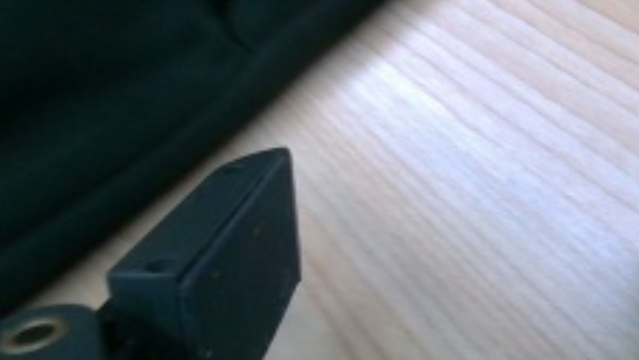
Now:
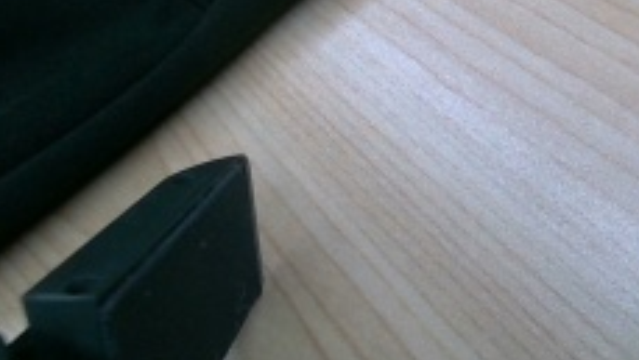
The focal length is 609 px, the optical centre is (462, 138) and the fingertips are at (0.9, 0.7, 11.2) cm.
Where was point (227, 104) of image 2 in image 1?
[270, 137]
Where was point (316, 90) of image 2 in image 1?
[351, 127]
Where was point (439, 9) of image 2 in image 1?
[461, 55]
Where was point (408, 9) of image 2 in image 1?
[433, 55]
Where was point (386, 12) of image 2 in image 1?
[413, 57]
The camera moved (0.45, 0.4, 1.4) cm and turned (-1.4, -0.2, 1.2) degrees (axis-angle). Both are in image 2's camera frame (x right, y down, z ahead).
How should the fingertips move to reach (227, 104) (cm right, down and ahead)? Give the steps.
Match in image 1: (270, 137)
Lens distortion: small
Corrected for the turn = (270, 137) rotated by (1.4, 0.2, -1.2) degrees = (272, 126)
Disparity in x = 272 - 227 = 45 px
Pixels from centre = 272 - 462 = -190 px
Depth = (focal length · move right - pixels from centre · move ahead) / disparity = (609 · 0.45 - (-190) · 1.4) / 45 = (274.05 - (-266)) / 45 = 540.05 / 45 = 12.0 cm
Right of the camera = (x - centre x) · depth / focal length = (227 - 462) · 12.0 / 609 = -4.6 cm
Down from the camera = (y - centre y) · depth / focal length = (104 - 138) · 12.0 / 609 = -0.7 cm
From the fingertips = (right, down, depth) - fingertips = (-4.6, -0.7, 12.0) - (0.9, 0.7, 11.2) = (-5.5, -1.4, 0.8) cm
Between the fingers? no
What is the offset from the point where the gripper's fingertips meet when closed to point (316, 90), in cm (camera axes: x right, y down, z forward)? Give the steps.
Match in image 1: (351, 127)
Lens distortion: small
Corrected for the turn = (351, 127) rotated by (1.4, 0.2, -1.2) degrees = (353, 114)
Disparity in x = 353 - 316 = 37 px
Pixels from centre = 353 - 462 = -109 px
Depth = (focal length · move right - pixels from centre · move ahead) / disparity = (609 · 0.45 - (-109) · 1.4) / 37 = (274.05 - (-152.6)) / 37 = 426.65 / 37 = 11.5 cm
Right of the camera = (x - centre x) · depth / focal length = (316 - 462) · 11.5 / 609 = -2.8 cm
Down from the camera = (y - centre y) · depth / focal length = (90 - 138) · 11.5 / 609 = -0.9 cm
From the fingertips = (right, down, depth) - fingertips = (-2.8, -0.9, 11.5) - (0.9, 0.7, 11.2) = (-3.7, -1.6, 0.3) cm
Between the fingers? maybe
